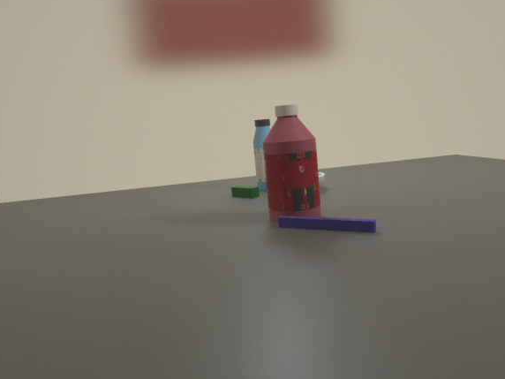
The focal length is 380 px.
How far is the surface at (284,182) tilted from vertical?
Approximately 0°.
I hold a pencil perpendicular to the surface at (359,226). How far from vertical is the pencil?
Approximately 90°.
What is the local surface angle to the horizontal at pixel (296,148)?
Approximately 90°.
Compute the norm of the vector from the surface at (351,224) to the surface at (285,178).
Approximately 10.0cm.
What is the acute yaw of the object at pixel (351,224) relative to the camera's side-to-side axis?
Approximately 32°.
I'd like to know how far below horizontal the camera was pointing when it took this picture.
Approximately 9°.
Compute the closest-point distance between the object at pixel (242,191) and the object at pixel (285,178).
Approximately 13.2cm.
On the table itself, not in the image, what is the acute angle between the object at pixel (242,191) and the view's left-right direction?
Approximately 43°.
